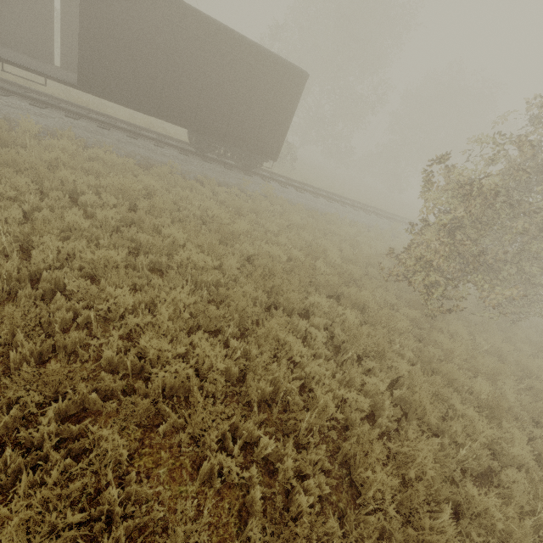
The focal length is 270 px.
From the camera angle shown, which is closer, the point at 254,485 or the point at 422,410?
the point at 254,485

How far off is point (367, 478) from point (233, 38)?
43.1ft

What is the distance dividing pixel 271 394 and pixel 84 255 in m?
3.73

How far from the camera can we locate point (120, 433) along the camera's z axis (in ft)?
10.2

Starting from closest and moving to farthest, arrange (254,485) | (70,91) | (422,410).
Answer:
(254,485), (422,410), (70,91)

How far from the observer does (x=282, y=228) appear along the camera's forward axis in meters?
9.47

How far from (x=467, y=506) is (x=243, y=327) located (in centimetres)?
418

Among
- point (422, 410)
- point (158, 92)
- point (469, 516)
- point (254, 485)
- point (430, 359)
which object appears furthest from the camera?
point (158, 92)

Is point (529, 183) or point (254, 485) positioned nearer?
point (254, 485)

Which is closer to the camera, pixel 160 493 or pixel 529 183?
pixel 160 493

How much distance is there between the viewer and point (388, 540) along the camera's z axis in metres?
3.12

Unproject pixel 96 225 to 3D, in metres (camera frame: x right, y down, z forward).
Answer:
(-4.01, -1.06, 6.22)

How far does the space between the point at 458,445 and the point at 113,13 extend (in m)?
14.5

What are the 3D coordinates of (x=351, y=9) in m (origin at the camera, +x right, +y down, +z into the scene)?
(6.59, -21.51, 22.31)

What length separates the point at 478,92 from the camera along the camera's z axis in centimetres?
2869

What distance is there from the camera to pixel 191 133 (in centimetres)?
1177

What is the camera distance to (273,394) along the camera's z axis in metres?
4.21

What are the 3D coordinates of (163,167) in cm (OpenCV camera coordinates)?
(-380, -365, 954)

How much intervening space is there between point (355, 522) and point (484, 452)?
2952 millimetres

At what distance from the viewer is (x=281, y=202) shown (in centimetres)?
1238

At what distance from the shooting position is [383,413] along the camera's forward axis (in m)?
4.59

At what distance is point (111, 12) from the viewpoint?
8.65m
